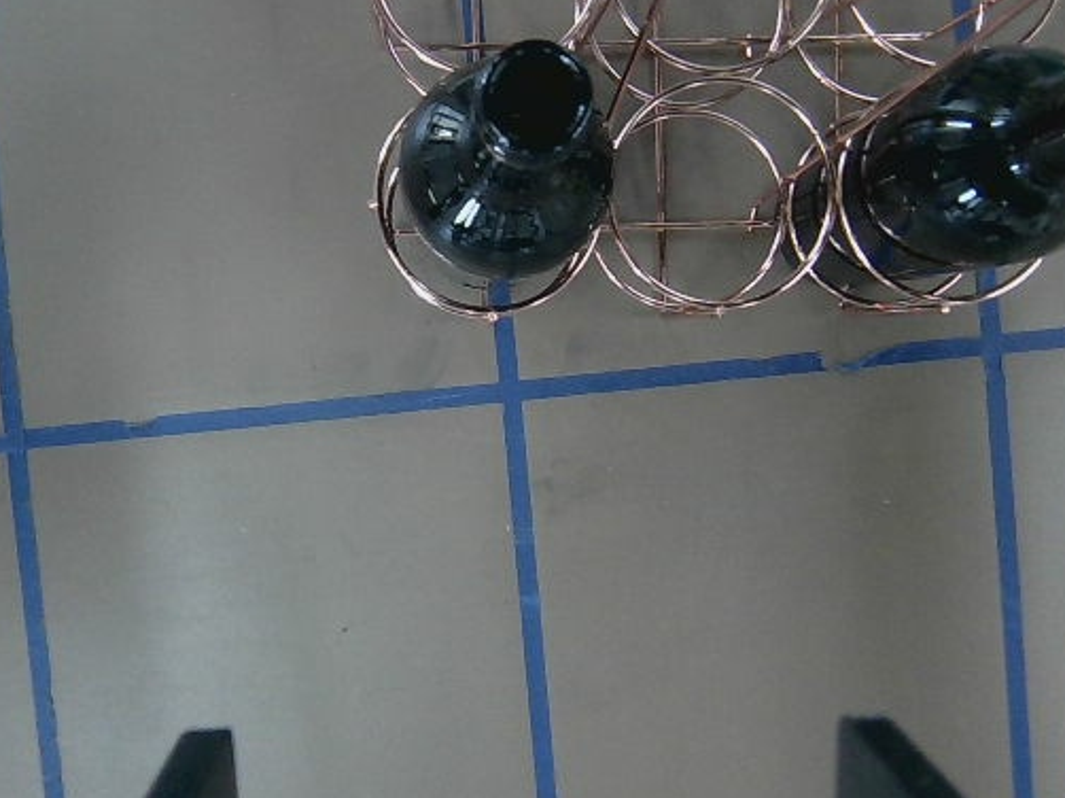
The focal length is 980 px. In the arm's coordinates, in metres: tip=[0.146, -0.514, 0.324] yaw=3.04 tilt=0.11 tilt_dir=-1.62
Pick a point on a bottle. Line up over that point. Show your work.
Bottle: at (991, 168)
Going straight down, the gripper lands at: (488, 515)
Gap right in the image ≈ 0.153 m
Gap up in the image ≈ 0.126 m
Image right, in the arm's axes = (cos(yaw), sin(yaw)) = (cos(3.04), sin(3.04)) = (-0.995, 0.101)
Image up, in the arm's axes = (-sin(yaw), cos(yaw)) = (-0.101, -0.995)
Move = gap right * image right + gap up * image up = 0.153 * (-0.995, 0.101) + 0.126 * (-0.101, -0.995) = (-0.165, -0.110) m
Target = tip + move = (0.146, -0.514) + (-0.165, -0.110) = (-0.019, -0.624) m
Distance to move = sqrt((-0.165)^2 + (-0.110)^2) = 0.198 m
Lined up to begin with (within 0.02 m)? 0.198 >= 0.02, so no
